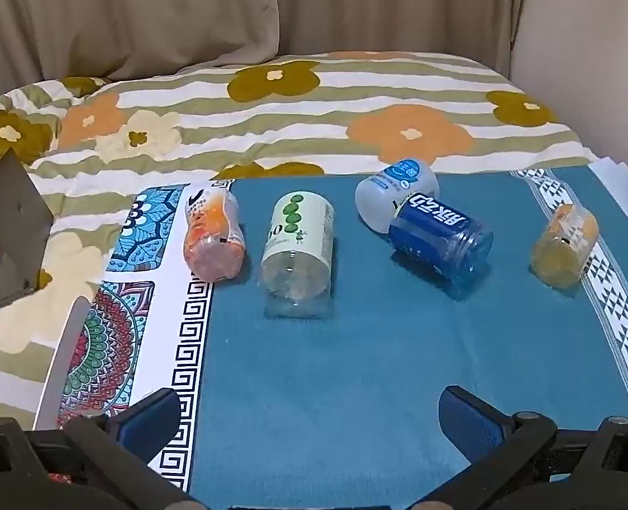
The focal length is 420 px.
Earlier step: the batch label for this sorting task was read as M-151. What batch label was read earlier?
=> M-151
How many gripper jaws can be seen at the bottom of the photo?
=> There are two gripper jaws at the bottom.
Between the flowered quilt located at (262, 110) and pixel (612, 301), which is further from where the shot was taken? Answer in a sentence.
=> Between pixel (612, 301) and the flowered quilt located at (262, 110), the greater distance from the camera belongs to the flowered quilt located at (262, 110).
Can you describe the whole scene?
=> Several small plastic bottles with different labels are lying on a patterned cloth. Behind them is striped bedding with large flowers, and a plain brownish curtain hangs at the back. Two dark gripper jaws reach in from the bottom of the view.
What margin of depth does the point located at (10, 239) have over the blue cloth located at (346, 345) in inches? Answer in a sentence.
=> From the viewpoint, the point located at (10, 239) is farther than the blue cloth located at (346, 345) by approximately 11.4 in.
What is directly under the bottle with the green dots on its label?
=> The bottle with the green dots is lying on a blue cloth.
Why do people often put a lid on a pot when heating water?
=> A lid keeps the heat in, so the water boils faster.
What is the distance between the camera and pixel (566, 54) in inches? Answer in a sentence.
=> Pixel (566, 54) sits 38.6 in from the camera.
